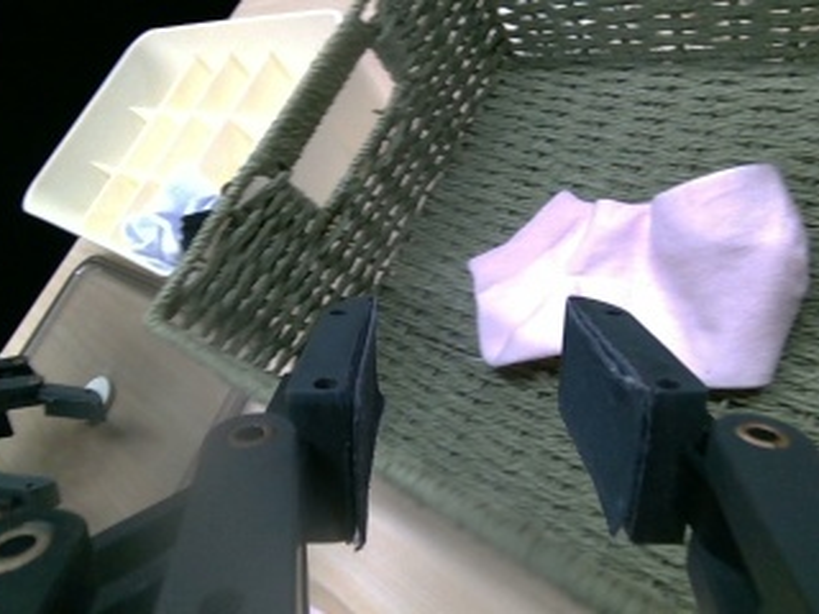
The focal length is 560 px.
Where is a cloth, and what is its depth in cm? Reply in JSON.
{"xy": [692, 257], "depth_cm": 21.1}
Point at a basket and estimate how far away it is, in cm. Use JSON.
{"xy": [600, 98], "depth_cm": 30.6}
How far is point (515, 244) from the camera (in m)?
0.279
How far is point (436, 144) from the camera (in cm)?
32.6
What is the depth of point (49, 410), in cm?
36.3
